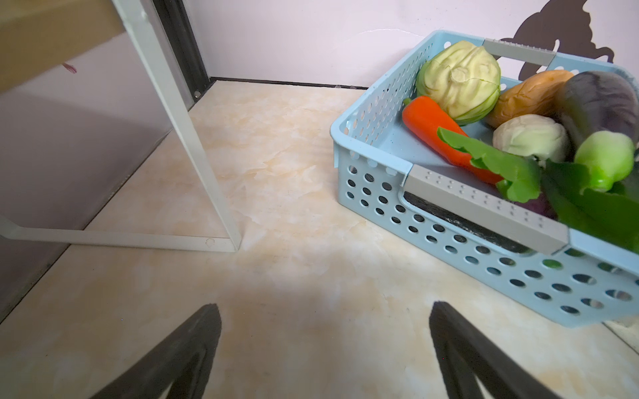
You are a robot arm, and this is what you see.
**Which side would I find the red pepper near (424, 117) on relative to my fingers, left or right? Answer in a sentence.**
To bring the tool in line with the red pepper near (424, 117), nudge it right.

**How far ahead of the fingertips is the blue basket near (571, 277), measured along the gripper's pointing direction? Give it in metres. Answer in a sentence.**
Counting only the direction the gripper points, the blue basket near (571, 277) is ahead of the jaw tips by 0.030 metres.

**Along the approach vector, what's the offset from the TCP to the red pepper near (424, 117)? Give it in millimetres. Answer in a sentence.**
In the gripper's forward direction, the gap from the tips to the red pepper near (424, 117) measures 206 millimetres.

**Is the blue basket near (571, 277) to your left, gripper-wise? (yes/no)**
No

